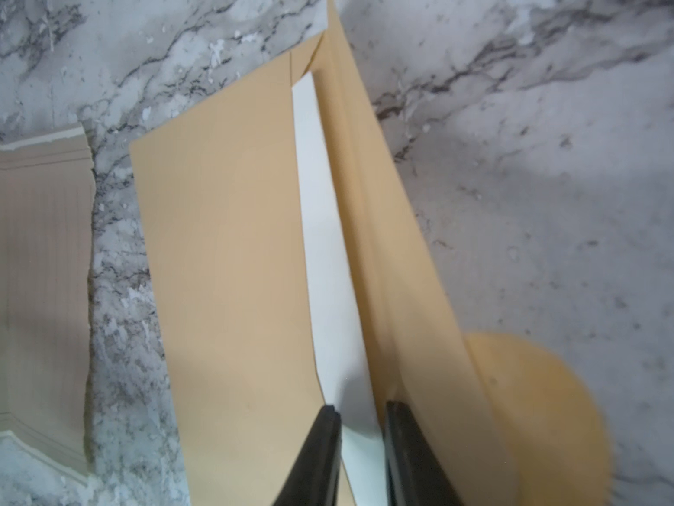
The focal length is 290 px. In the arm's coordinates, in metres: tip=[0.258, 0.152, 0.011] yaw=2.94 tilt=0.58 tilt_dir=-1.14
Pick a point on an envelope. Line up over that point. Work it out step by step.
Envelope: pixel (216, 170)
Where the gripper would land: (362, 415)
Offset right in the image: about -0.065 m
Offset up in the image: about 0.085 m
Image right, in the arm's axes = (cos(yaw), sin(yaw)) = (cos(2.94), sin(2.94)) = (-0.980, 0.200)
Image up, in the arm's axes = (-sin(yaw), cos(yaw)) = (-0.200, -0.980)
Move = offset right * image right + offset up * image up = -0.065 * (-0.980, 0.200) + 0.085 * (-0.200, -0.980) = (0.047, -0.096) m
New position = tip + move = (0.258, 0.152) + (0.047, -0.096) = (0.305, 0.056) m
Length of the move = sqrt(0.047^2 + (-0.096)^2) = 0.107 m
Lined up before the move (within 0.02 m)? 0.107 >= 0.02, so no
